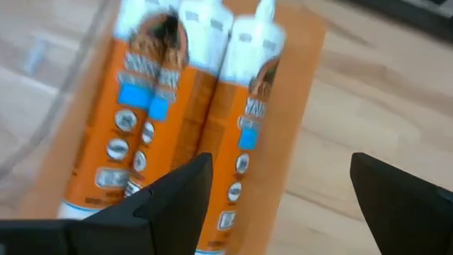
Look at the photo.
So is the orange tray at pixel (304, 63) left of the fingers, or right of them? right
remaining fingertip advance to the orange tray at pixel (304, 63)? 17.9cm
